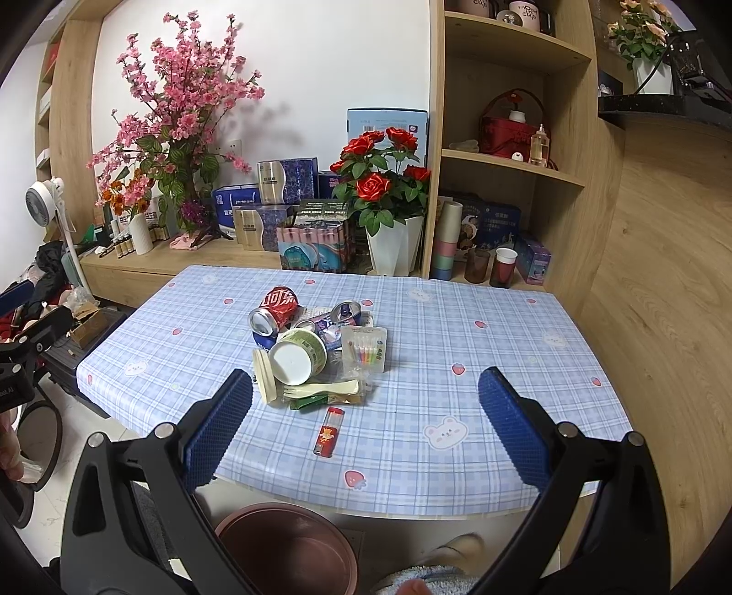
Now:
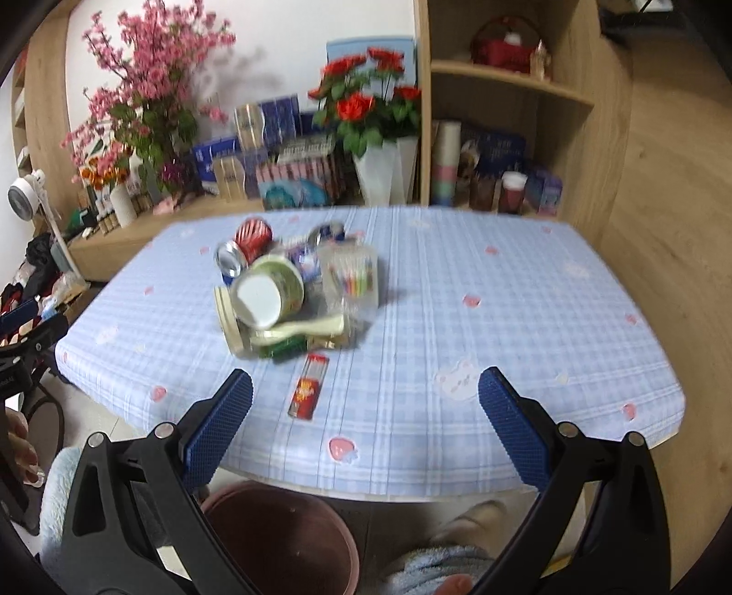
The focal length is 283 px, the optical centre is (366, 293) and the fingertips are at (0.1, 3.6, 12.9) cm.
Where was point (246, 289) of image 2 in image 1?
[281, 353]
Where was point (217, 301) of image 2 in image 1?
[258, 362]
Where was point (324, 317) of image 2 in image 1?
[342, 380]
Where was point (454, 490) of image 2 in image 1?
[436, 511]
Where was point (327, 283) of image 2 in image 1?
[346, 353]
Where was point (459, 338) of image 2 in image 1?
[446, 400]
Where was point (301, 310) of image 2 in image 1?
[323, 371]
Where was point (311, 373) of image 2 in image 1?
[330, 422]
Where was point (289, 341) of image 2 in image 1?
[315, 397]
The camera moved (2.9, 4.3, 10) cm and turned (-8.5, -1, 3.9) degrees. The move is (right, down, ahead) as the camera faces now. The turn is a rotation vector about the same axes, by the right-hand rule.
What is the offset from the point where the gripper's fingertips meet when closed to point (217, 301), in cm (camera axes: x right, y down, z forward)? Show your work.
Match in image 1: (258, 362)
Lens distortion: too large to triangulate
Depth by eye ~ 29.6 cm
Right of the camera ~ -17.4 cm
Down from the camera ~ 1.0 cm
Offset = (right, down, depth) - fingertips = (-17.4, 1.0, 29.6) - (0.1, 3.6, 12.9) = (-17.5, -2.6, 16.7) cm
Would closing now pinch that exact spot? no
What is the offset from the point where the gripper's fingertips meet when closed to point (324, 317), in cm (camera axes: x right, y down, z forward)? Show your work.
Match in image 1: (342, 380)
Lens distortion: small
Corrected for the turn = (342, 380) rotated by (8.5, 1, -3.9) degrees = (352, 337)
Disparity in x = 352 - 324 = 28 px
Pixels from centre = 352 - 366 = -14 px
Depth = (focal length * move right - pixels from centre * move ahead) / disparity = (283 * 2.9 - (-14) * 10) / 28 = (820.7 - (-140)) / 28 = 960.7 / 28 = 34.3 cm
Right of the camera = (x - centre x) * depth / focal length = (324 - 366) * 34.3 / 283 = -5.1 cm
Down from the camera = (y - centre y) * depth / focal length = (317 - 293) * 34.3 / 283 = 2.9 cm
Offset = (right, down, depth) - fingertips = (-5.1, 2.9, 34.3) - (0.1, 3.6, 12.9) = (-5.2, -0.7, 21.4) cm
Would closing now pinch that exact spot? no
